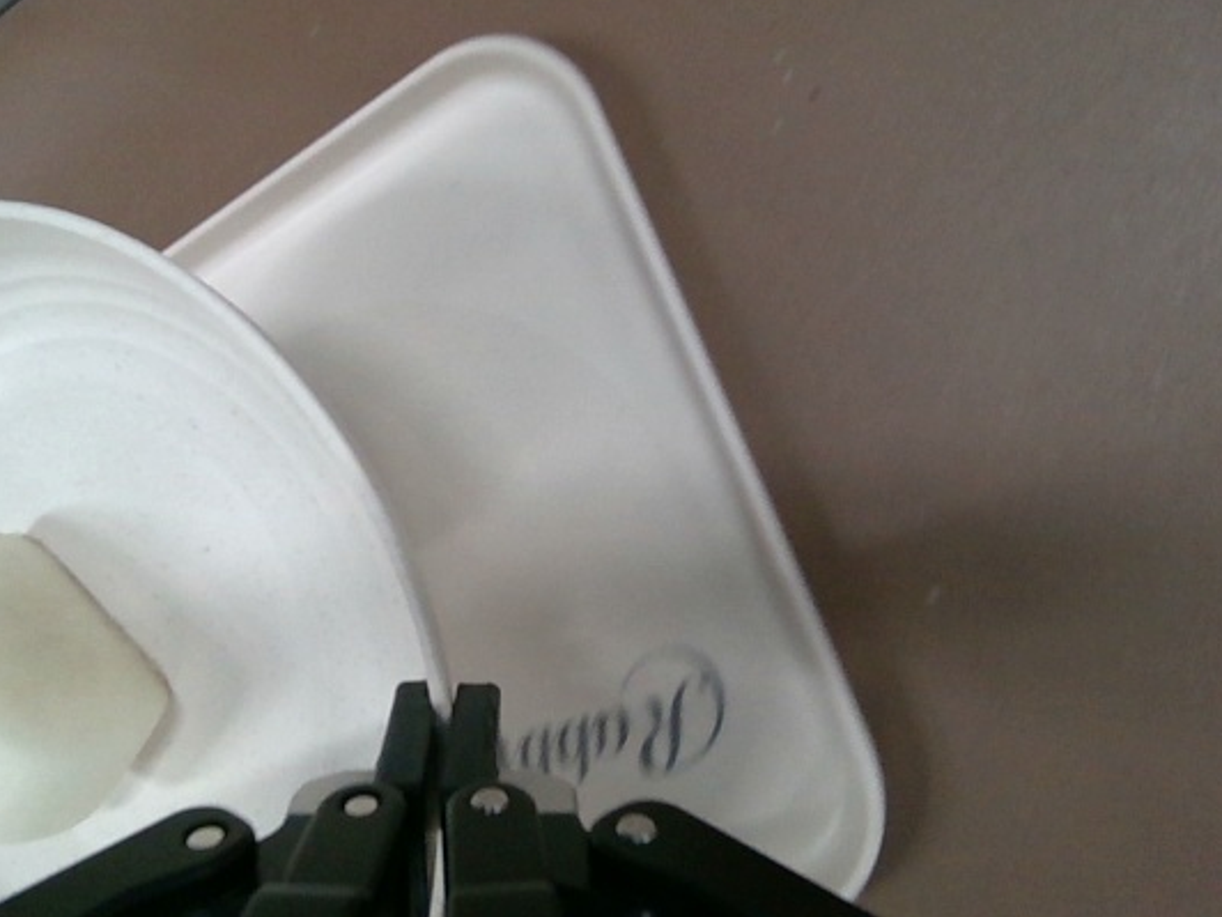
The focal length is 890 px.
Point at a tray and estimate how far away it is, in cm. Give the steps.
Pixel: (451, 265)
Opposite edges: (347, 122), (858, 889)
Size in pixels = √((858 − 347)² + (889 − 122)²) = 922 px
Real size ≈ 23.0 cm
Depth = focal length × real size / size in pixels = 890 × 23.0 / 922 = 22.2 cm
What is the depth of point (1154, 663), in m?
0.175
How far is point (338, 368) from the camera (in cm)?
25.9
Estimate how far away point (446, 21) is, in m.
0.246
